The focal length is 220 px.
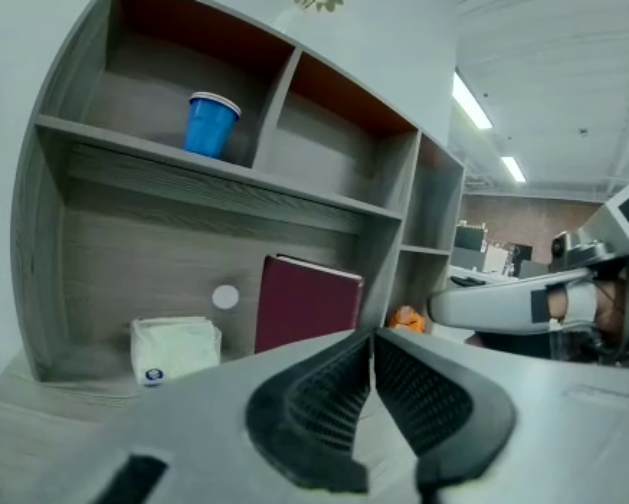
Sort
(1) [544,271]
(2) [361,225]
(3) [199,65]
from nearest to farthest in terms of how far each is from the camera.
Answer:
(3) [199,65] < (2) [361,225] < (1) [544,271]

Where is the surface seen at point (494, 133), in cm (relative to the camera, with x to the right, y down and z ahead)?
(260.7, -175.8, 221.9)

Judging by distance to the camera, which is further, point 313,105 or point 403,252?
point 403,252

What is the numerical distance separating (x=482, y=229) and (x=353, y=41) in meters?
2.59

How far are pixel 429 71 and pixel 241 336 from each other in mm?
994

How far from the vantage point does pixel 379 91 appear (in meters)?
0.48

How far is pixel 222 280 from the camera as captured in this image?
1.390 ft

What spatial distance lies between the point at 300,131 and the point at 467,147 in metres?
3.92

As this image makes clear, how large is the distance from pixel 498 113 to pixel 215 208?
3.31 meters

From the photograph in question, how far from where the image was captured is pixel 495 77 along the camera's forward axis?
1.31 m

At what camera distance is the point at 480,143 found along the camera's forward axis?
2.60 m

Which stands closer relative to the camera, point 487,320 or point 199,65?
point 487,320

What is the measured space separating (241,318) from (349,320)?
0.25 metres

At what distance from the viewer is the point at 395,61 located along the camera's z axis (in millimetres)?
474

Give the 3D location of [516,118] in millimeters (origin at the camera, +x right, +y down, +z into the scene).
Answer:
(2531, -1712, 1717)

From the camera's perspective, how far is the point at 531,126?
1664mm

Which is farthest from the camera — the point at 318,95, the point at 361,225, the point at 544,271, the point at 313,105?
the point at 544,271

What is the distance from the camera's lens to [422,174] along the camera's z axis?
2.035 feet

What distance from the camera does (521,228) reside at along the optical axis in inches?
135.64

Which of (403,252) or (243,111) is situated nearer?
(243,111)

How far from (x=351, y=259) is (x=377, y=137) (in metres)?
0.34

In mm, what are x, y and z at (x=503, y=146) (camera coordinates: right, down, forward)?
(2991, -1698, 2413)

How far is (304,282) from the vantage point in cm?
33.7
